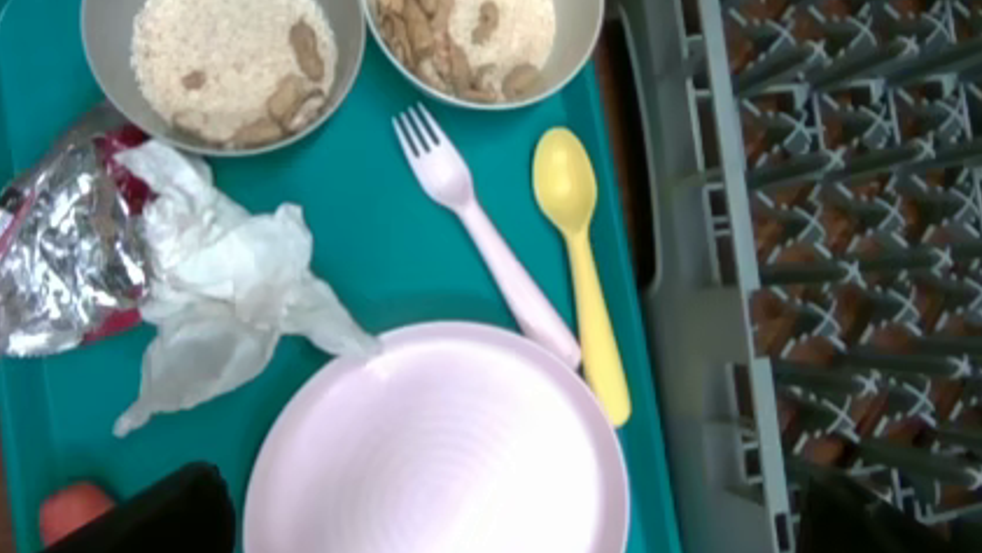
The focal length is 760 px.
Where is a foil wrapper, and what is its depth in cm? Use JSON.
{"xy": [40, 288], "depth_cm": 32.3}
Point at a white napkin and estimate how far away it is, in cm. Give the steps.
Position in the image: (239, 292)
Edges: (165, 145), (243, 383)
Size in the image = √((243 - 165)² + (383 - 145)²) = 250 px
Real size ≈ 10.7 cm
Depth = focal length · real size / size in the image = 760 · 10.7 / 250 = 32.5 cm
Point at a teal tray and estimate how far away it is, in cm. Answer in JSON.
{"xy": [393, 248], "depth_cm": 38.6}
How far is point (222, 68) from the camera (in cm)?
36.5
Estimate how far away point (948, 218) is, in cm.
44.4
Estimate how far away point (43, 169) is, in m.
0.317
